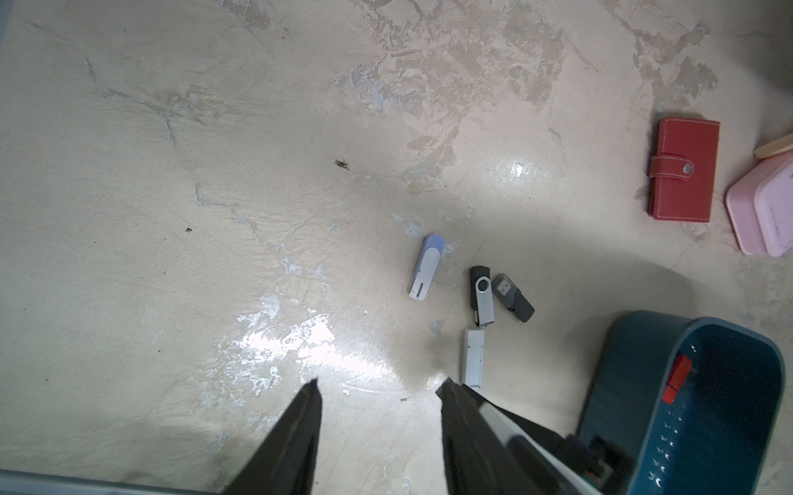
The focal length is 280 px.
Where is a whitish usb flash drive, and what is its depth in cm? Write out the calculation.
Pixel: (428, 262)
Edge pixels: (415, 298), (438, 234)
Size in pixels = sqrt((438 - 415)^2 + (298 - 234)^2) = 68 px
Real size: about 6.0 cm
Distance = focal length * real size / size in pixels = 280 * 6.0 / 68 = 24.7 cm
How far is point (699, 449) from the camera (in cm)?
32.3
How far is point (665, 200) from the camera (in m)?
0.304
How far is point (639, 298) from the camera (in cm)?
32.3
